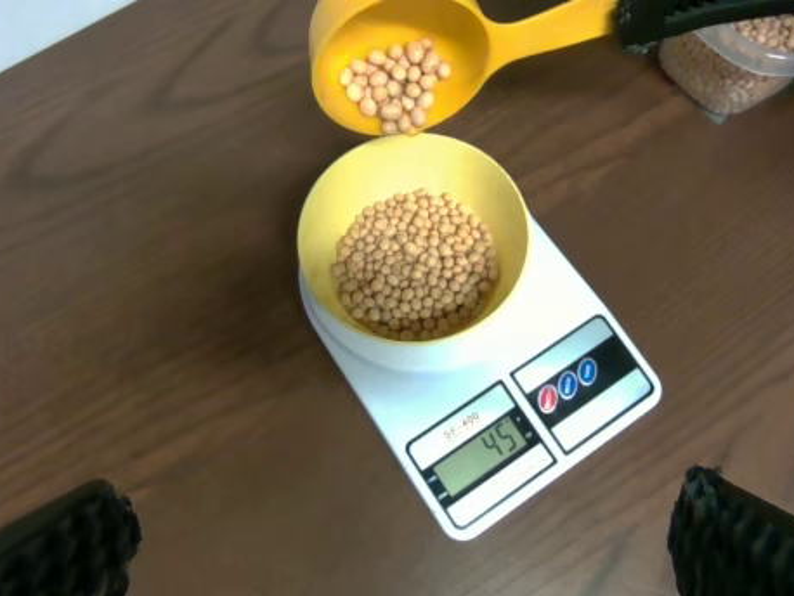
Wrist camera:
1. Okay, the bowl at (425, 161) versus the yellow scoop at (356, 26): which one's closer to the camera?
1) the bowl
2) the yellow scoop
2
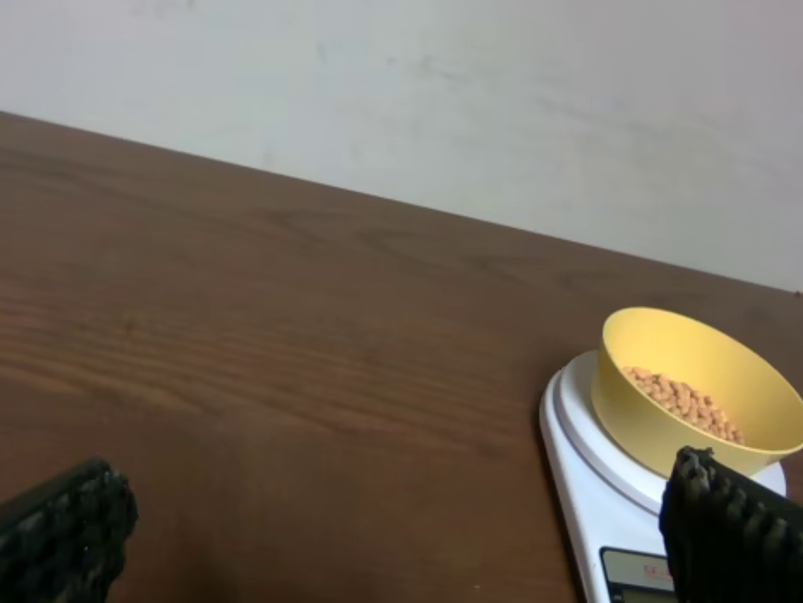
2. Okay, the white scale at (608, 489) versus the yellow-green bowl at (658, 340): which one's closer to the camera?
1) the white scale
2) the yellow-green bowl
1
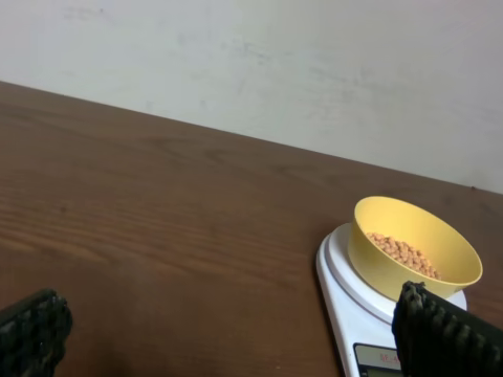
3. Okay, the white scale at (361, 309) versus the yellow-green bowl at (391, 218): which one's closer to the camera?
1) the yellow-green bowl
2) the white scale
2
